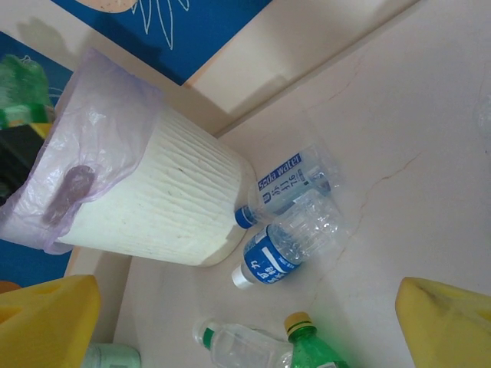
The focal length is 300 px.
> How much farther forward along the tool axis is the green bottle located at (312, 353) than the fingertips?
12cm
> How much left-right adjustment before the fingers are lined up with the green bottle located at (312, 353)?
right 6cm
> Identify whether the end effector should move up or down in the wrist image to point at the green bottle located at (312, 353).
down
